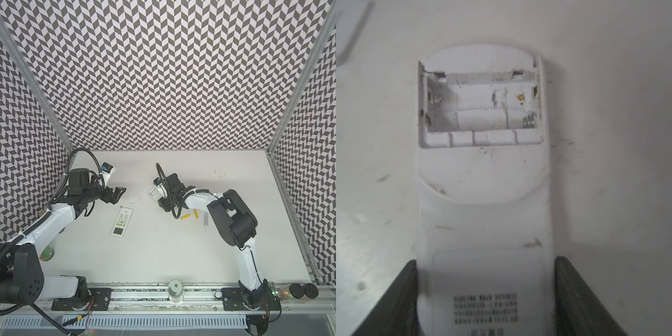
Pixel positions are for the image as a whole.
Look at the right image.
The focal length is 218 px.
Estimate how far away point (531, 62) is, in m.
0.101
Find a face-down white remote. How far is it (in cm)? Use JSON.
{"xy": [484, 181], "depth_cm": 9.0}
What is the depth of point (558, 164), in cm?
10.5
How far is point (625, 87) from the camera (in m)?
0.110
